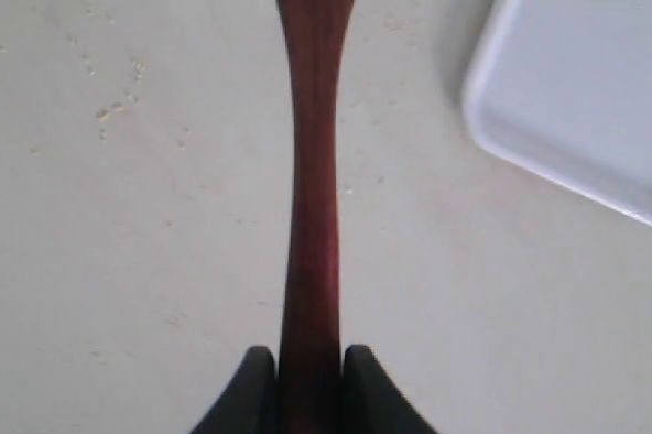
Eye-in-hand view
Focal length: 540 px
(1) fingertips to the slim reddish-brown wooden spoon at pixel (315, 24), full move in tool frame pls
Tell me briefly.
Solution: It's 0.2cm to the right, 7.4cm up and 1.3cm forward.
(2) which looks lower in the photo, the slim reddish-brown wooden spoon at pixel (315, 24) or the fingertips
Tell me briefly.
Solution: In the photo, the fingertips appear lower than the slim reddish-brown wooden spoon at pixel (315, 24).
